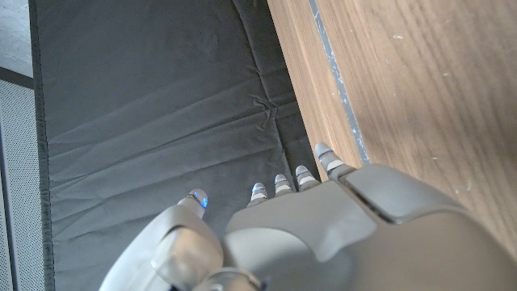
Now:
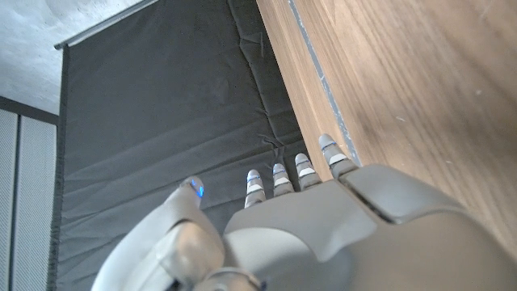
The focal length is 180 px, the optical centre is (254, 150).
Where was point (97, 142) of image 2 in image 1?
[78, 104]
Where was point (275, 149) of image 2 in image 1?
[267, 111]
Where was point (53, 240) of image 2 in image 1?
[44, 202]
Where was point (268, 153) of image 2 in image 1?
[260, 115]
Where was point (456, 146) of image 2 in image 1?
[457, 51]
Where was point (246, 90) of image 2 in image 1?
[237, 47]
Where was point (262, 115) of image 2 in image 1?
[254, 74]
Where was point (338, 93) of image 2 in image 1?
[331, 28]
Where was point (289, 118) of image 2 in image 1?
[282, 77]
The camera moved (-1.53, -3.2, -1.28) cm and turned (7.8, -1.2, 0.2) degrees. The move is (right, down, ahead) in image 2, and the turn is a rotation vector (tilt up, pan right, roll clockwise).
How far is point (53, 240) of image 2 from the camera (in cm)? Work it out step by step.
Same point in image 1: (44, 202)
Lens distortion: small, but non-square pixels can throw off triangulation
Estimated depth ≈ 56.1 cm
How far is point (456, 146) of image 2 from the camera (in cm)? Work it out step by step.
Same point in image 1: (457, 51)
Lens distortion: small, but non-square pixels can throw off triangulation
Estimated depth ≈ 10.8 cm
